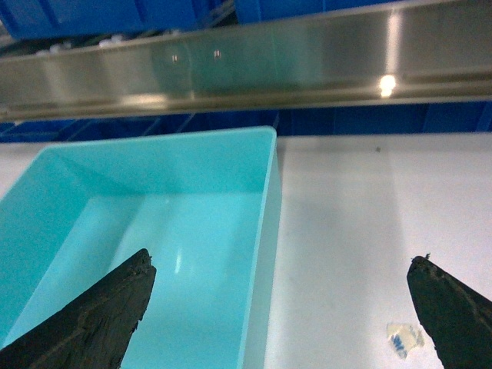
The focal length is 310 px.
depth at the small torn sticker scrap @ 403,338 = 27 centimetres.
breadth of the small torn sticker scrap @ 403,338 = 3 centimetres.
